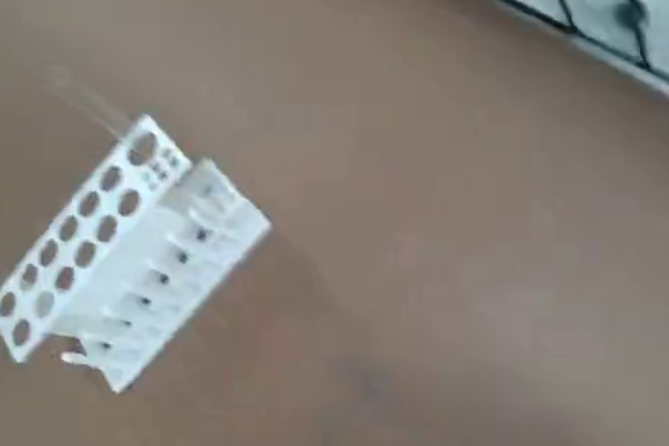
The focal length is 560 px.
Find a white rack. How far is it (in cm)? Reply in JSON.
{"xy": [154, 231], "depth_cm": 47.7}
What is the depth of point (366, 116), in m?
0.486
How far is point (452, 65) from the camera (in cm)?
46.4
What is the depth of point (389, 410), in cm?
42.6
